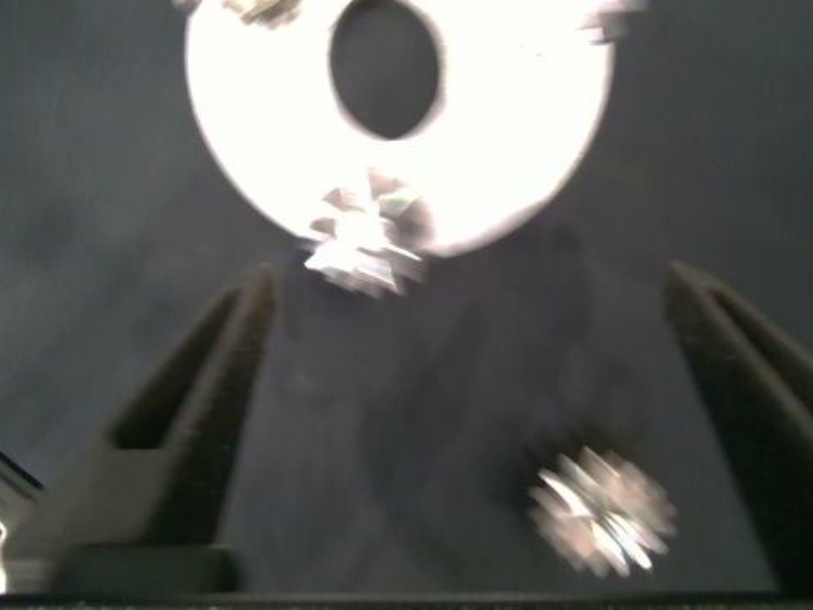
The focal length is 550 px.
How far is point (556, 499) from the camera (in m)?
0.25
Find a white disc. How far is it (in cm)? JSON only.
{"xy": [492, 151], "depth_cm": 20.8}
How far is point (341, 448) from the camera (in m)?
0.25
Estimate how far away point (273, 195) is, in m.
0.21
